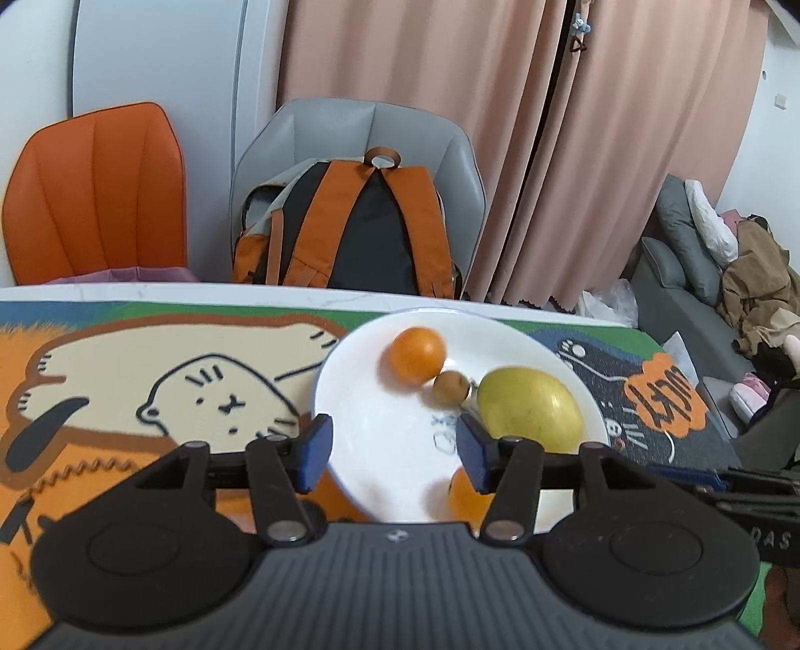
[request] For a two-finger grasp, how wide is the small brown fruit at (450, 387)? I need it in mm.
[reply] 28 millimetres
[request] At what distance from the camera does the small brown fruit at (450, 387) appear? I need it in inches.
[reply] 10.6 inches
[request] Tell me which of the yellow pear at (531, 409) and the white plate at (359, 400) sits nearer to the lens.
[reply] the yellow pear
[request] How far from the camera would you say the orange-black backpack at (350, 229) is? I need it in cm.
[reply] 57.6 centimetres
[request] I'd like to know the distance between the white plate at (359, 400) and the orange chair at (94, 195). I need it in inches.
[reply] 33.7 inches
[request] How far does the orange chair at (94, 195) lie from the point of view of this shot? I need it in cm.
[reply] 61.4 centimetres
